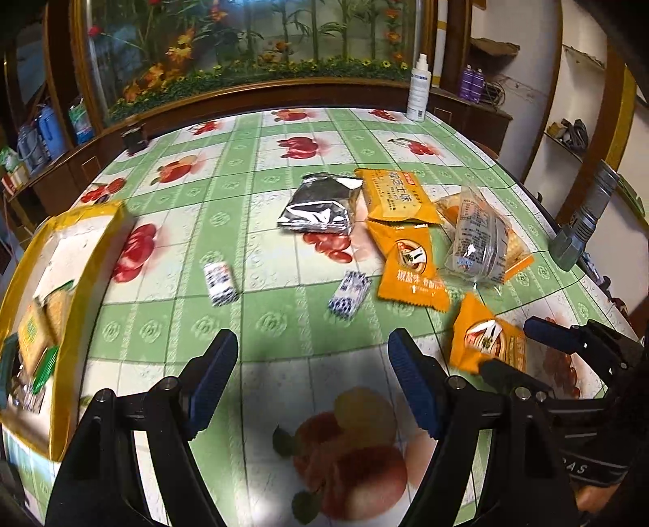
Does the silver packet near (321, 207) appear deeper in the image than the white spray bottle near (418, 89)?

No.

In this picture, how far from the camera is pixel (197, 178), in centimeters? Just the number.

32

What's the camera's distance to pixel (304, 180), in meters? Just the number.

0.25

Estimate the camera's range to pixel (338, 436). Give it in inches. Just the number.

5

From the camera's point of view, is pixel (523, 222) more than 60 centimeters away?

No.

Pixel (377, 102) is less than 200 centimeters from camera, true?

Yes.

